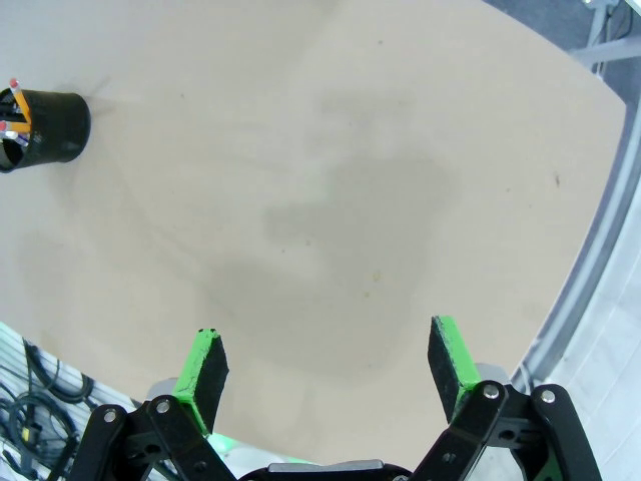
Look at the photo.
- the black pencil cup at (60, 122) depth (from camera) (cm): 27.3
